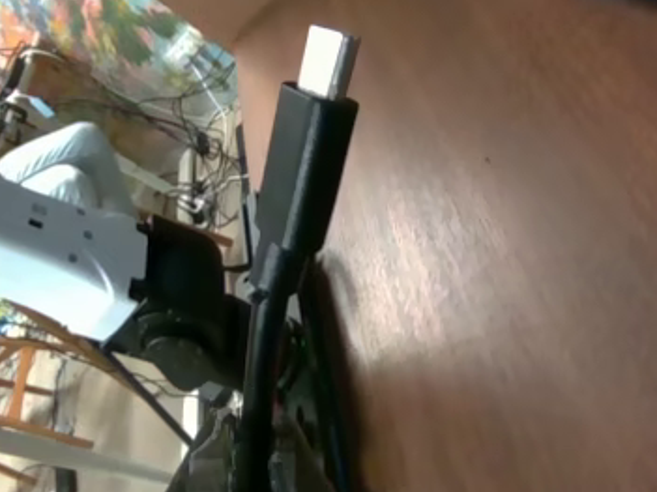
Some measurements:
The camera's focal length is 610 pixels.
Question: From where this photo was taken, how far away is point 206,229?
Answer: 2.08 meters, roughly.

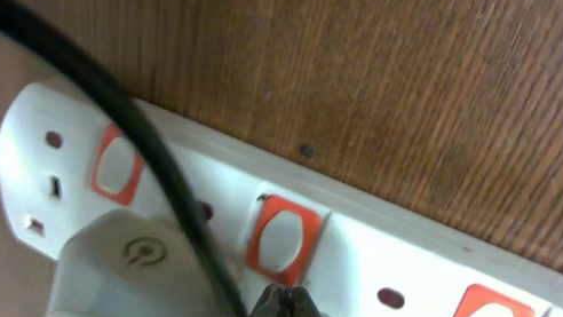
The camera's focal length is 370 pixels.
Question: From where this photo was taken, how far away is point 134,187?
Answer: 0.11 meters, roughly.

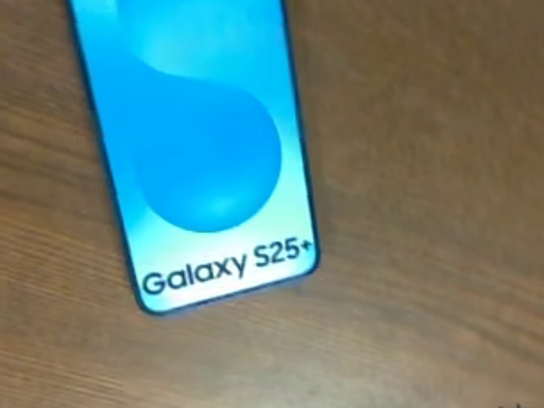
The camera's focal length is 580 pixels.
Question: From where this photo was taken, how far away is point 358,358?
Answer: 0.26 meters, roughly.

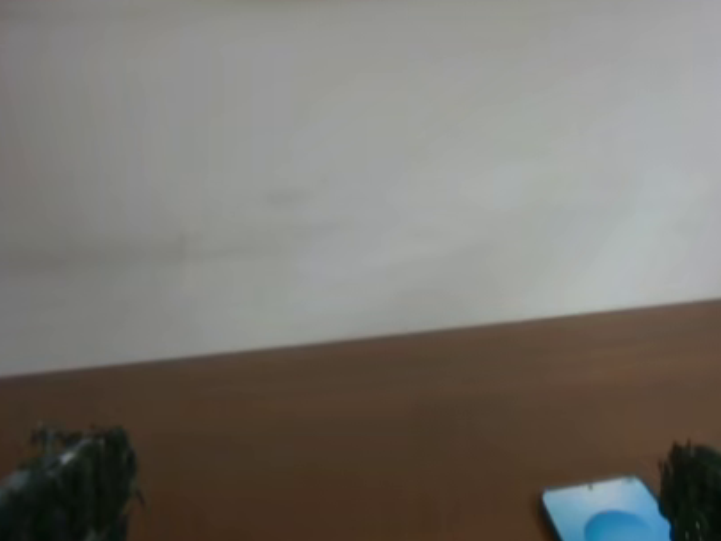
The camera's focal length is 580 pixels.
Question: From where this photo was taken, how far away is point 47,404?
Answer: 0.60 meters, roughly.

